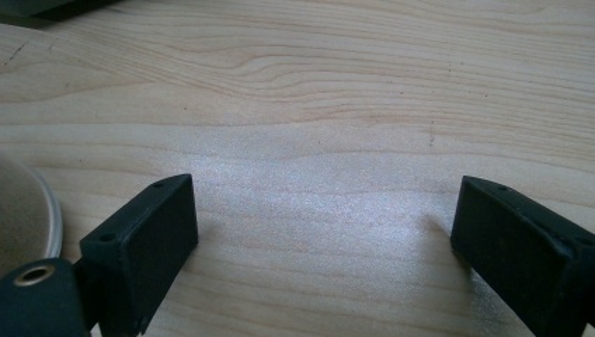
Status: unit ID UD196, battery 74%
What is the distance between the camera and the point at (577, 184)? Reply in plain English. As far as I can tell, the point at (577, 184) is 135 millimeters from the camera.
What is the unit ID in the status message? The unit ID is UD196.
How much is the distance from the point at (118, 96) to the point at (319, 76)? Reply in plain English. The Euclidean distance from the point at (118, 96) to the point at (319, 76) measures 114 millimeters.
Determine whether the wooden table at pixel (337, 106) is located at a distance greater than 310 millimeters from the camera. No.
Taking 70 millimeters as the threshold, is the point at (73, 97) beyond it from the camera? Yes.
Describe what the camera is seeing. The view looks down on a light wood-grain surface, with two black gripper fingers reaching in from the lower left and lower right. A rounded, pale-rimmed object is partly visible at the left edge, and a dark object shows in the top left corner. The surface between the fingers is empty and slightly shiny.
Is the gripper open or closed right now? It is open.
